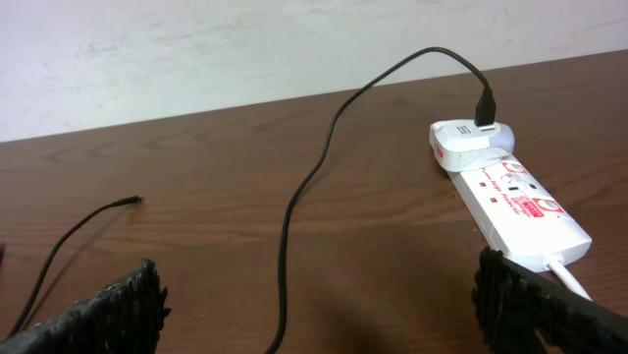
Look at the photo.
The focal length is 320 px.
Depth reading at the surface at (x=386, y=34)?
around 53.6 centimetres

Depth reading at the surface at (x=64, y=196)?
around 45.2 centimetres

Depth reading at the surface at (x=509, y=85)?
around 50.2 centimetres

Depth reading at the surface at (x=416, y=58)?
around 55.9 centimetres

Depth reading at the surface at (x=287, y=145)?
around 46.4 centimetres

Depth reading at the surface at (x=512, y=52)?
around 54.9 centimetres

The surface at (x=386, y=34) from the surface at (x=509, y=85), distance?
around 21.4 centimetres

